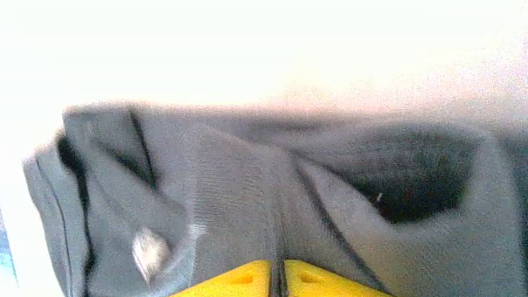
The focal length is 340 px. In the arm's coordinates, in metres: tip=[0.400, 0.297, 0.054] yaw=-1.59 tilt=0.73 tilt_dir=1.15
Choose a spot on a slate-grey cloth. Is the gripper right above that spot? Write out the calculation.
Slate-grey cloth: pixel (404, 208)
Spot straight below the gripper: (312, 253)
Gap right in the image ~ 0.021 m
Gap up in the image ~ 0.013 m
Image right, in the arm's axes = (cos(yaw), sin(yaw)) = (cos(-1.59), sin(-1.59)) = (-0.019, -1.000)
Image up, in the arm's axes = (-sin(yaw), cos(yaw)) = (1.000, -0.019)
Move = gap right * image right + gap up * image up = 0.021 * (-0.019, -1.000) + 0.013 * (1.000, -0.019) = (0.013, -0.021) m
Goal = tip + move = (0.400, 0.297) + (0.013, -0.021) = (0.413, 0.276) m
Distance to move = sqrt(0.013**2 + (-0.021)**2) = 0.025 m
Lined up (within 0.02 m)? 0.025 >= 0.02, so no
